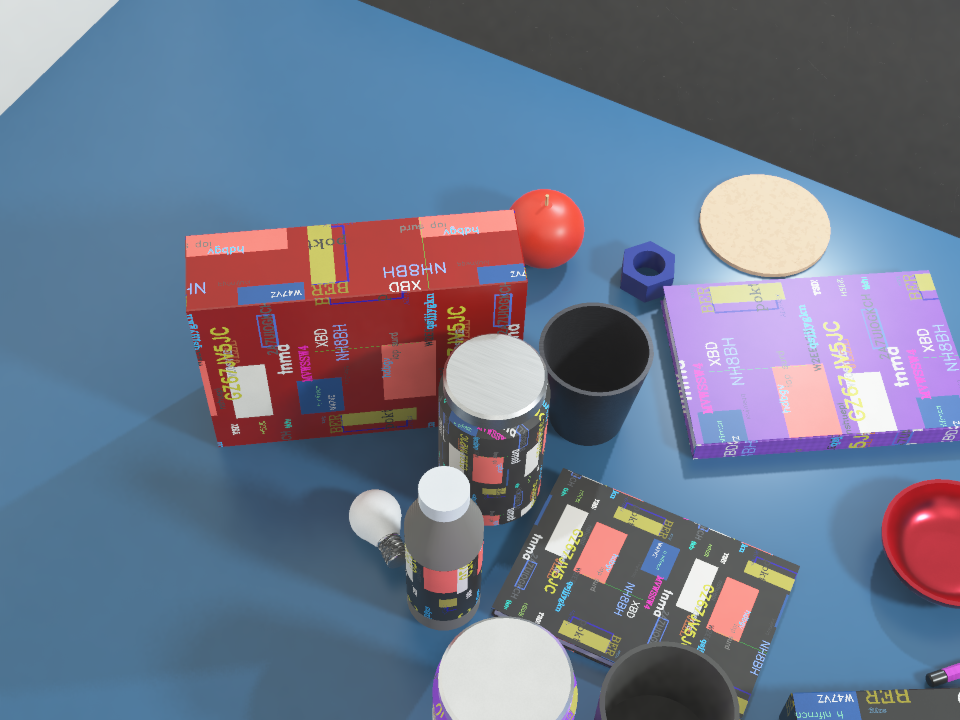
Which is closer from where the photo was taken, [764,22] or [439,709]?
[439,709]

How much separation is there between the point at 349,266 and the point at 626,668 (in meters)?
0.30

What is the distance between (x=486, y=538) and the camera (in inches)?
38.36

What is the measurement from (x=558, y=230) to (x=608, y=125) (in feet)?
0.56

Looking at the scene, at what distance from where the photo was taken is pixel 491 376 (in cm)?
88.5

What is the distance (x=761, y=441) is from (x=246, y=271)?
1.228 feet

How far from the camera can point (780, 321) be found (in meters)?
1.06

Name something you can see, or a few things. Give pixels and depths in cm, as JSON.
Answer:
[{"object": "bulb", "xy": [379, 524], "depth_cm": 94.5}, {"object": "nut", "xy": [651, 260], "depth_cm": 110.3}]

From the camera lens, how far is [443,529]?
2.757ft

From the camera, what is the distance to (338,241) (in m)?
0.91

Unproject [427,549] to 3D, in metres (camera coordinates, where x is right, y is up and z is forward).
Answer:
(-0.031, -0.112, 0.852)

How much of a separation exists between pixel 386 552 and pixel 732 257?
1.215 feet

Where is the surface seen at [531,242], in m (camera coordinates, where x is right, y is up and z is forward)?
(0.038, 0.087, 1.069)

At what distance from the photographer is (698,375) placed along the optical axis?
1.03 meters

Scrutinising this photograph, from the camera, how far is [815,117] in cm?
140.1

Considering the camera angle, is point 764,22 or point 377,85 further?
point 764,22

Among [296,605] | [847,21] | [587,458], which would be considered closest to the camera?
[296,605]

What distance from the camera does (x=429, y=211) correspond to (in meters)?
1.14
